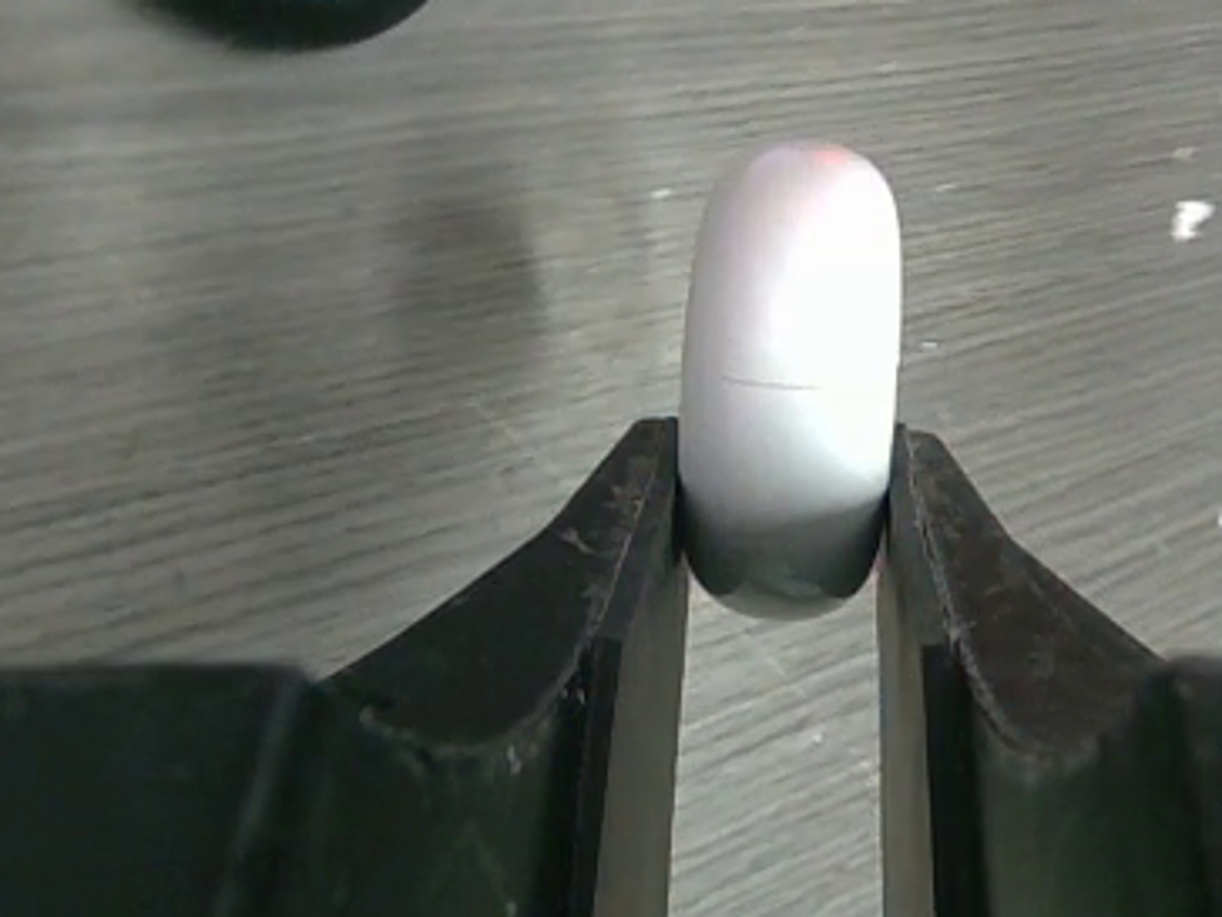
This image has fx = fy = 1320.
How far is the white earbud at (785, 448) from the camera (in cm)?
12.6
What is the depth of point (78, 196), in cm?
15.5
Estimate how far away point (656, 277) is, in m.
0.197
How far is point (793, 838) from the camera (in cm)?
21.4
